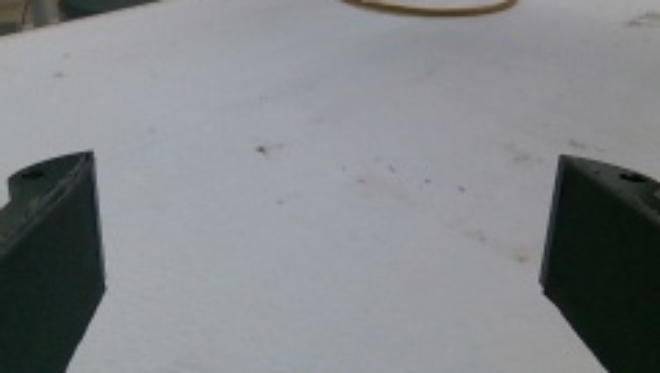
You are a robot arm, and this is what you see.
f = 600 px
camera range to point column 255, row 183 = 25.0cm.
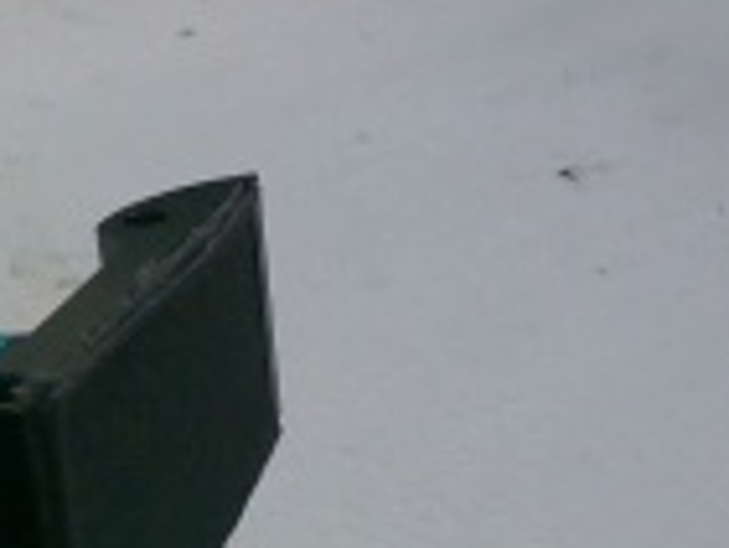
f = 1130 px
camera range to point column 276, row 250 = 25.6cm.
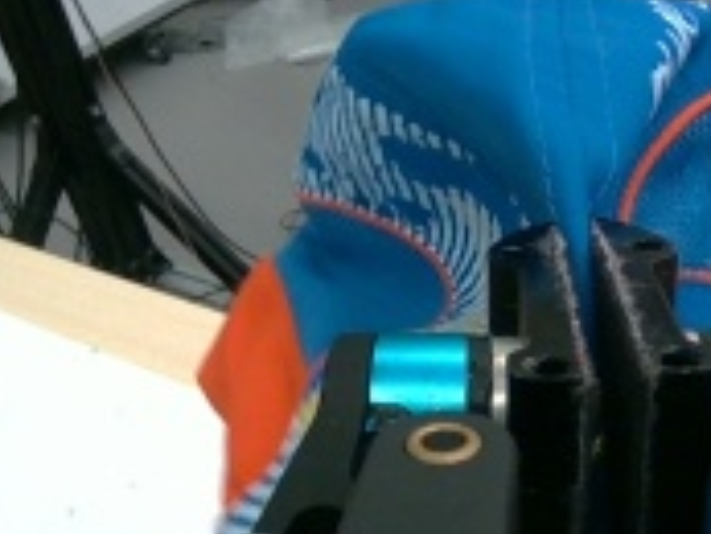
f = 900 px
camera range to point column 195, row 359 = 57.7cm.
